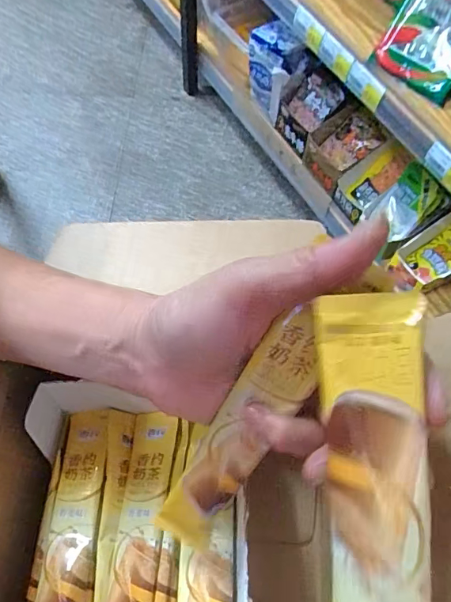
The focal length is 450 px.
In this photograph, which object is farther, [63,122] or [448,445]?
[63,122]

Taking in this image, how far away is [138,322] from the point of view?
210 mm

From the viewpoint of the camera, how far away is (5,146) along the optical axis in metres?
1.150

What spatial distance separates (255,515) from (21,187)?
41.02 inches

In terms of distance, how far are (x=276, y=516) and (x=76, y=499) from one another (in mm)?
145

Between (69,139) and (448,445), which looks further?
(69,139)

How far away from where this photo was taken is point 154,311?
20.6 cm

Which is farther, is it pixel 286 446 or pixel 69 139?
pixel 69 139

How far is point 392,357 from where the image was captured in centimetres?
15.4

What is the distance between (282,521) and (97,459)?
0.142m

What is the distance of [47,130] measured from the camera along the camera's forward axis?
3.939 feet

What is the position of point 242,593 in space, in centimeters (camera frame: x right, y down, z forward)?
(0.9, 15.7, 22.0)

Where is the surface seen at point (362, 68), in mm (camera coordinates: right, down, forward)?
(215, -353, 790)

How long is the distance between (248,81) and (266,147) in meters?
0.139

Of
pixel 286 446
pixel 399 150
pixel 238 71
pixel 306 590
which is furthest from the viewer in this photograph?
pixel 238 71

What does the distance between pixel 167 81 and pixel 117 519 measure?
1320 mm

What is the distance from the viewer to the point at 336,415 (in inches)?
5.88

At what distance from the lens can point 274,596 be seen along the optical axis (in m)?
0.296

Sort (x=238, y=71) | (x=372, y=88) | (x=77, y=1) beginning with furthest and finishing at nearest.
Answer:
(x=77, y=1), (x=238, y=71), (x=372, y=88)

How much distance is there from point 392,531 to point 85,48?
1496 mm

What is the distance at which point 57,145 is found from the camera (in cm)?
118.0

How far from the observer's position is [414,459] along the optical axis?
0.141 meters

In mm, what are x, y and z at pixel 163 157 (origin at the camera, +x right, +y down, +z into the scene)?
(-155, -338, 1189)
